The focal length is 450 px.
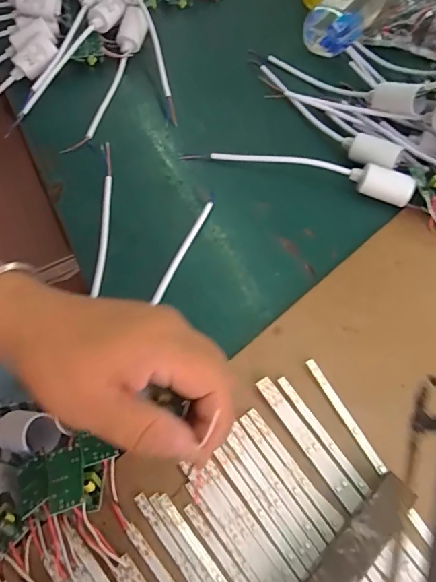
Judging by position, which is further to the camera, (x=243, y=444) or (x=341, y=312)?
(x=341, y=312)

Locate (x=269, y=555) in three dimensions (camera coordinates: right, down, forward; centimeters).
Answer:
(2.8, 14.8, 28.5)

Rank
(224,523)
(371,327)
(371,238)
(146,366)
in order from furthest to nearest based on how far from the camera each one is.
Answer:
1. (371,238)
2. (371,327)
3. (224,523)
4. (146,366)

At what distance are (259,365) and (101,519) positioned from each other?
0.443ft

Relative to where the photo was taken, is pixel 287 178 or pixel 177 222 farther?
pixel 287 178

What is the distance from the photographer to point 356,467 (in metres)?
0.31

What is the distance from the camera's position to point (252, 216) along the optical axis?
39.5cm

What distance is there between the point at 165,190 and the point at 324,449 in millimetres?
238

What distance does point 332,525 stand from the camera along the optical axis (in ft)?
0.96

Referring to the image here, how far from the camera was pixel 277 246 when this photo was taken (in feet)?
1.26

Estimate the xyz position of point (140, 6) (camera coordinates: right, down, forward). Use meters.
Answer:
(-0.087, -0.321, 0.460)

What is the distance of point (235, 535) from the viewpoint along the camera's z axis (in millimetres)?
287

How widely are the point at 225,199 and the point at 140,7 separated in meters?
0.26

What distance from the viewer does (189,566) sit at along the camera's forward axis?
0.28 m

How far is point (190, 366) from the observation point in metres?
0.21

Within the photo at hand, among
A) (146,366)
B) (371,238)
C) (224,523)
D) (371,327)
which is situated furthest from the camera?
(371,238)

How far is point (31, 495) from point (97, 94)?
362mm

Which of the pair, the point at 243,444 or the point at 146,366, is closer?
the point at 146,366

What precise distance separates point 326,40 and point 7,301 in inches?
18.21

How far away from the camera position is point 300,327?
13.70 inches

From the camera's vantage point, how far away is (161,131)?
0.43 m

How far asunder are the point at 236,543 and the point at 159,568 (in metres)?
0.04

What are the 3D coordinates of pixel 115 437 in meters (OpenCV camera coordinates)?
(-0.045, 0.062, 0.204)
